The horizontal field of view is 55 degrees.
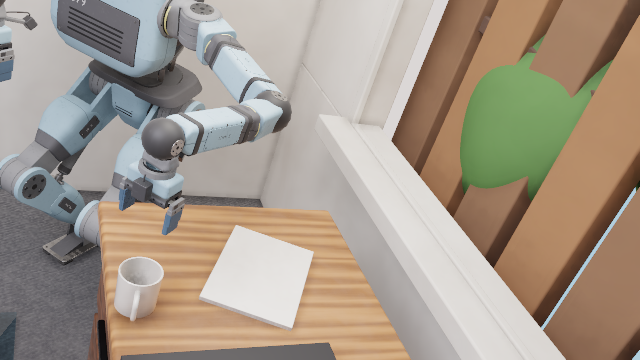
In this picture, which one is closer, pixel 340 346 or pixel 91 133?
pixel 340 346

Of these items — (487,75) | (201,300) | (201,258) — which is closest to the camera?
(201,300)

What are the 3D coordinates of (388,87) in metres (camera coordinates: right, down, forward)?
(0.256, -0.346, 2.280)

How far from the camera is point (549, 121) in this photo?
5.795 ft

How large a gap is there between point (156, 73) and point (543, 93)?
123.8 centimetres

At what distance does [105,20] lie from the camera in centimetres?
173.2

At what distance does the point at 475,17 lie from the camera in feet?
6.94

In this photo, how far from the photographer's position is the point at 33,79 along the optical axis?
2.43 meters

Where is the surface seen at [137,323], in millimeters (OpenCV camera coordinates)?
(-377, 296, 1258)

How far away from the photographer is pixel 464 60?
2.19 metres

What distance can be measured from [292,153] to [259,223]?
116.0cm

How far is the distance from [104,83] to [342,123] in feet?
2.82

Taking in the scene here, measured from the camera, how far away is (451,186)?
218.0 centimetres

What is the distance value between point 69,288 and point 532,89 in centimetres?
177.7

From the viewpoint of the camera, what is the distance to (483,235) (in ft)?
6.61

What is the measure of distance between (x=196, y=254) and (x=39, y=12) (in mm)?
1365

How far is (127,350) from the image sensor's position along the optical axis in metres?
1.20

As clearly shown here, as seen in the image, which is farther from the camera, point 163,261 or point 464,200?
point 464,200

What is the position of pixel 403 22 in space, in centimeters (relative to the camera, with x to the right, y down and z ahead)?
(29.3, -55.3, 214.1)

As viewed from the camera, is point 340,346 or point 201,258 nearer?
point 340,346

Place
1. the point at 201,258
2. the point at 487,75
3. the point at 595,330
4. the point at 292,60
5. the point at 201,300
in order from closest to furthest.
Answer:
the point at 201,300 < the point at 201,258 < the point at 595,330 < the point at 487,75 < the point at 292,60

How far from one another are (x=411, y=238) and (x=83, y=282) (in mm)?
1320

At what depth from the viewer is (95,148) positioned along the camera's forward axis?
268.9 cm
